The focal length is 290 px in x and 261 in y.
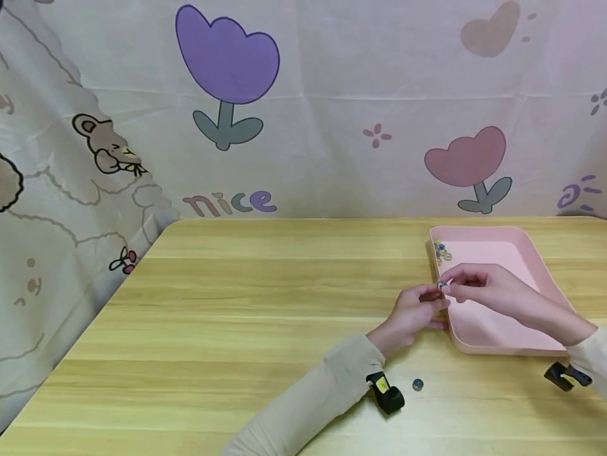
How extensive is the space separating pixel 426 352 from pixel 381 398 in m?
0.11

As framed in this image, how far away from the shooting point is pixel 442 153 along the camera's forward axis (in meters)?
0.51

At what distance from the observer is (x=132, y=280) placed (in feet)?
1.98

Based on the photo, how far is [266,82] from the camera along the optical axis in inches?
18.18

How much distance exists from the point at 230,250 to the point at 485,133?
21.58 inches

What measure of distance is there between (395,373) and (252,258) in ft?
1.13

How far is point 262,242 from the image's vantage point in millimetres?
643

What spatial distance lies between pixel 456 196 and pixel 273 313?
1.467ft

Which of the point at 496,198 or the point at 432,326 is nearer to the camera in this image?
the point at 432,326

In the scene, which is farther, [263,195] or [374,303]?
[263,195]

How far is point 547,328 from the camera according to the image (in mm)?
283

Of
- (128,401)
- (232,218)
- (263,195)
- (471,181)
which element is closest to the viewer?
(128,401)

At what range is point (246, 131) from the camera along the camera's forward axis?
0.53 m

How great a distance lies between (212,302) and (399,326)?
1.047 ft

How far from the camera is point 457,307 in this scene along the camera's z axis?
0.46 meters

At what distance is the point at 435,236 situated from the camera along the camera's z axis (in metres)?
0.56

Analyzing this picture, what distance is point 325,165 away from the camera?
1.873 ft

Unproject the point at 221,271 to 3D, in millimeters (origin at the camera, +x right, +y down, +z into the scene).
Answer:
(-152, 92, 583)

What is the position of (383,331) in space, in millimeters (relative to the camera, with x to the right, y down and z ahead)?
(104, 150, 371)

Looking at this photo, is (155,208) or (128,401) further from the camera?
(155,208)

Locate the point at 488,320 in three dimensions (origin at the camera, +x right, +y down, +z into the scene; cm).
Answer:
(29.3, 16.4, 42.9)

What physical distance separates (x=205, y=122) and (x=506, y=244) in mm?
608

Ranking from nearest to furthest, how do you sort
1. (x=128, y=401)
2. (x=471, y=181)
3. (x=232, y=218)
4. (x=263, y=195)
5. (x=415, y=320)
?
(x=415, y=320)
(x=128, y=401)
(x=471, y=181)
(x=263, y=195)
(x=232, y=218)
